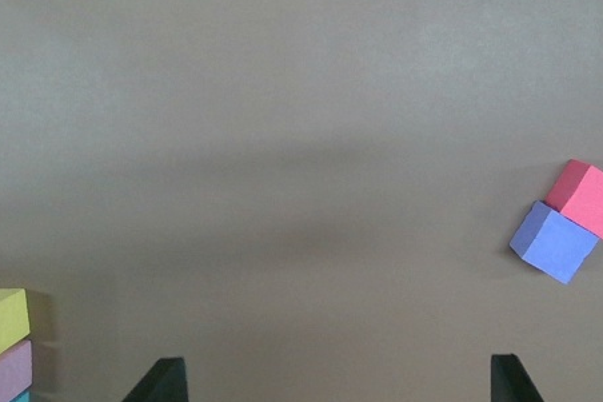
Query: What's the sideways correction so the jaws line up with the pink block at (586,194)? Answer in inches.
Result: right by 9.2 in
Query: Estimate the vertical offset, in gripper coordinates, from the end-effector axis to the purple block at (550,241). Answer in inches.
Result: down by 2.0 in
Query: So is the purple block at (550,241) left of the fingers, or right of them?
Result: right
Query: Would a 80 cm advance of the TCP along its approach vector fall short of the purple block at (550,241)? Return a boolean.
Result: false
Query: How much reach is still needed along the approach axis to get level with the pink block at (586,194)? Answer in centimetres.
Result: approximately 37.0 cm
